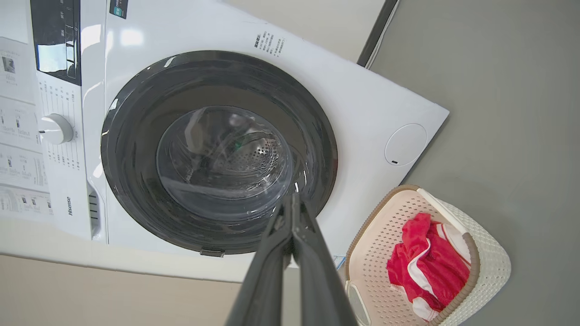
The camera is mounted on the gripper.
**Question:** Find the depth of the spot at (341, 213).
**Answer:** About 27.3 inches from the camera.

**Question:** Depth reading at the spot at (355, 292)?
**Answer:** Roughly 21.7 inches.

**Question:** Ranking the spot at (429, 42) and the spot at (334, 177) by distance from the camera, which comes out farther?
**Answer:** The spot at (429, 42).

